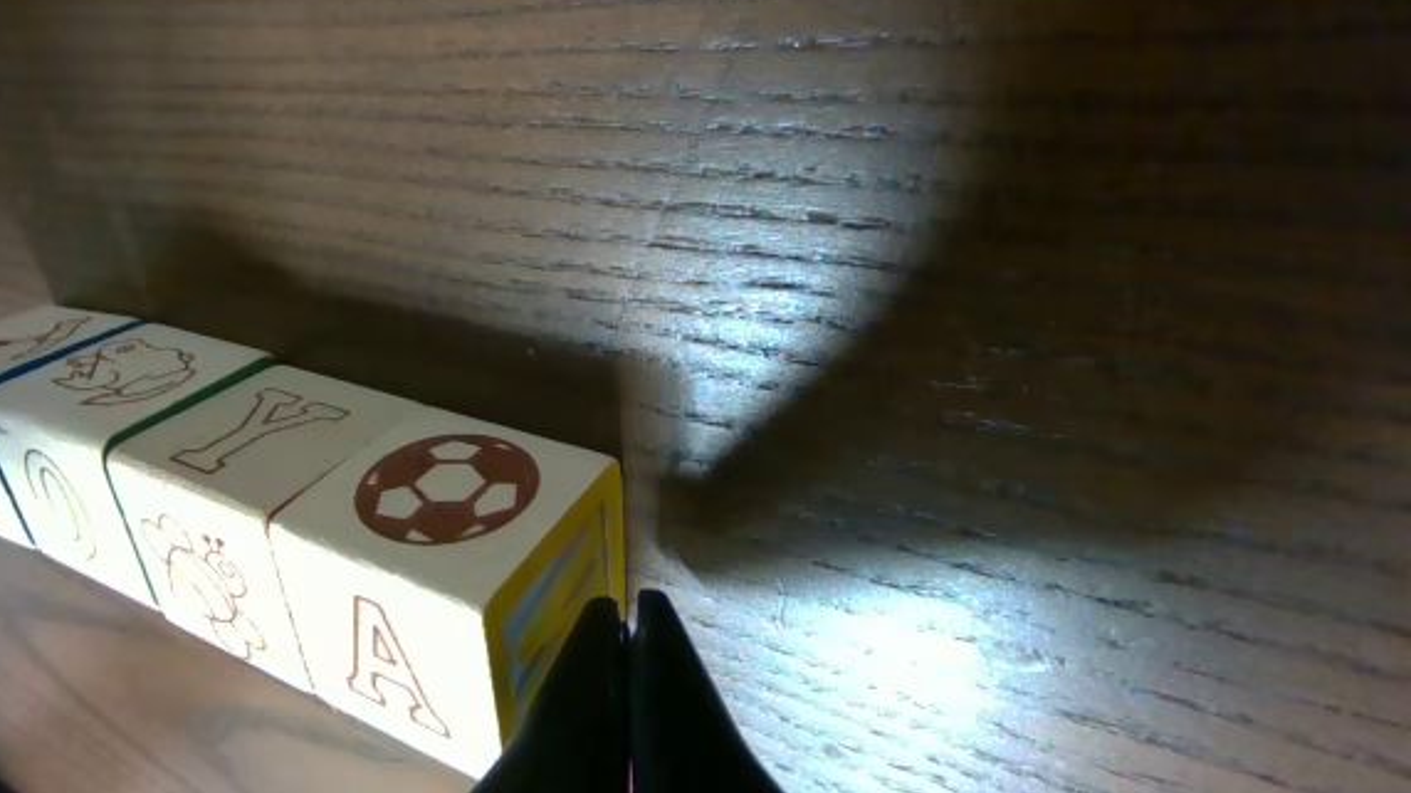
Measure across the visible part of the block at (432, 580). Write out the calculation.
Physical size ≈ 4.2 cm
Endpoints: (332, 703), (547, 441)
Apparent size = √((547 - 332)² + (703 - 441)²) = 339 px
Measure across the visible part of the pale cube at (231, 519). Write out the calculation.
Physical size ≈ 3.9 cm
Endpoints: (187, 629), (293, 368)
Apparent size = √((293 - 187)² + (629 - 368)²) = 282 px
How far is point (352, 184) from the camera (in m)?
0.101
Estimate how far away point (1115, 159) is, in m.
0.061
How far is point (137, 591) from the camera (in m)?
0.116
